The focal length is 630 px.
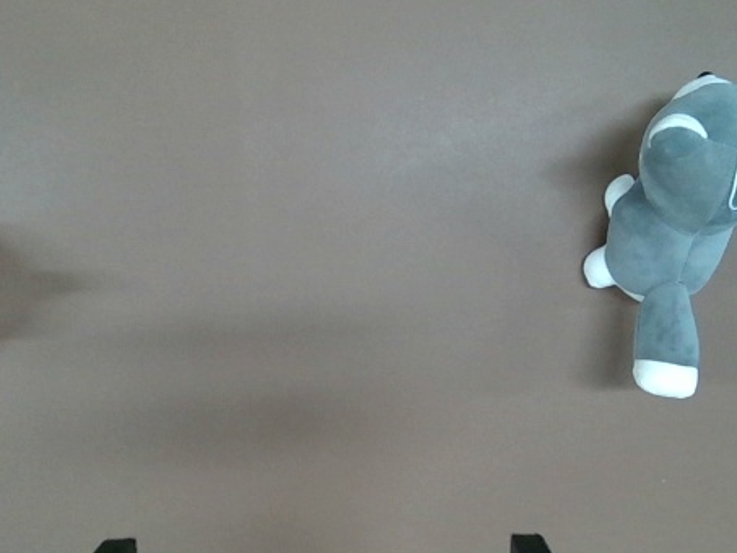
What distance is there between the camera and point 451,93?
62.0cm

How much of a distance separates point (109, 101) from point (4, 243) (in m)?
0.183

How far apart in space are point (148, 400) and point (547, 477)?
1.414 feet

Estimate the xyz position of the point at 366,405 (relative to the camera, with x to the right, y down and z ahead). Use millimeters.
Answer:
(-2, 136, 653)

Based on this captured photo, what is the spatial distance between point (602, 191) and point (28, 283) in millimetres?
591

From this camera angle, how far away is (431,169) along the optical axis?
0.627 metres

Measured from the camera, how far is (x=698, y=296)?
24.91 inches

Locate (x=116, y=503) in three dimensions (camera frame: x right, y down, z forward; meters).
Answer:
(-0.276, 0.249, 0.671)

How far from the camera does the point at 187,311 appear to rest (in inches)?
25.50

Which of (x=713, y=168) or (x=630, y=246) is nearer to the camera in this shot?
(x=713, y=168)

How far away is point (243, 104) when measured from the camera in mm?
625

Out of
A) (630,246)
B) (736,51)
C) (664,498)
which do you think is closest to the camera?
(630,246)

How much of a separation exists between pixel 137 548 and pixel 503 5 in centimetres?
68.0

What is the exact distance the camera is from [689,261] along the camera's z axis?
21.15 inches

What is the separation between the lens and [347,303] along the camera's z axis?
0.643 meters

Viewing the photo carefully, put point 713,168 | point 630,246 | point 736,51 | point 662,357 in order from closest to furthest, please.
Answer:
point 713,168, point 662,357, point 630,246, point 736,51

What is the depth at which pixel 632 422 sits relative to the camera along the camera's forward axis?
0.648 metres

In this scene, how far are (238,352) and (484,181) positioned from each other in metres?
0.303

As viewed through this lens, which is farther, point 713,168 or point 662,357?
point 662,357

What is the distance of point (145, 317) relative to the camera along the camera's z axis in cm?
65.0

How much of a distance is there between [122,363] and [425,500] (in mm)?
352

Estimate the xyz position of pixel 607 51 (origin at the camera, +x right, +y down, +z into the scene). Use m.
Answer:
(0.228, -0.214, 0.612)

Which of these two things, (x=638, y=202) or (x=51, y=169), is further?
(x=51, y=169)
